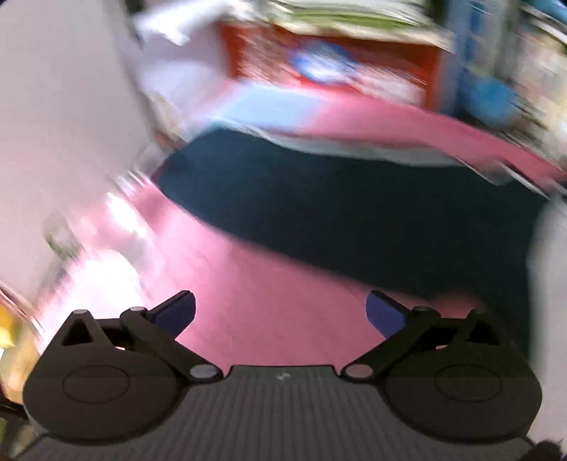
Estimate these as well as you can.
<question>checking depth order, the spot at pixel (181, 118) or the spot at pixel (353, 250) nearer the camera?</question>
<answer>The spot at pixel (353, 250)</answer>
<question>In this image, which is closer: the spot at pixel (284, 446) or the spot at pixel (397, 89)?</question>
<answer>The spot at pixel (284, 446)</answer>
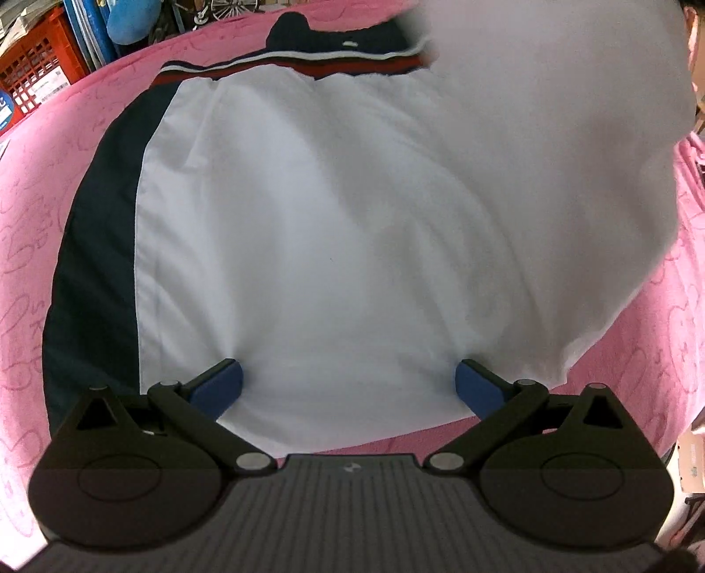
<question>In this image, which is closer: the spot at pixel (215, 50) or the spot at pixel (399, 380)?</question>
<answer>The spot at pixel (399, 380)</answer>
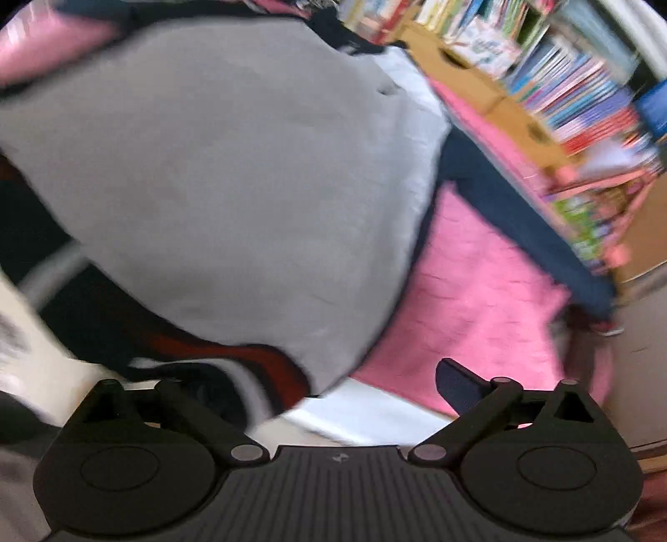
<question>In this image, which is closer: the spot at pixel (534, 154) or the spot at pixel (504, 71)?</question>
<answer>The spot at pixel (504, 71)</answer>
